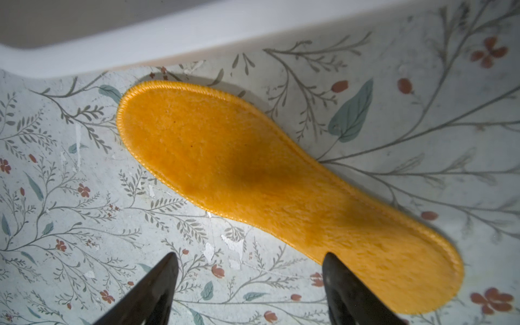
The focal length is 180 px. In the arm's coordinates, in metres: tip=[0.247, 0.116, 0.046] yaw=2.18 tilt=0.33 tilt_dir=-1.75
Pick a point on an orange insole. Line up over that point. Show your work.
Orange insole: pixel (210, 146)
Where the gripper would land: (264, 225)
Offset right in the picture ~ -0.038 m
Offset up in the picture ~ 0.051 m
Picture right, in the arm's axes = (cos(yaw), sin(yaw)) = (cos(2.18), sin(2.18)) = (-0.572, 0.820)
Picture up, in the arm's axes = (-sin(yaw), cos(yaw)) = (-0.820, -0.572)
Move = offset right * picture right + offset up * picture up = -0.038 * (-0.572, 0.820) + 0.051 * (-0.820, -0.572) = (-0.020, -0.060) m
Goal = tip + move = (0.247, 0.116) + (-0.020, -0.060) = (0.227, 0.056) m
Distance to move = sqrt((-0.020)**2 + (-0.060)**2) = 0.063 m
Lined up before the move (within 0.02 m)? 0.063 >= 0.02, so no
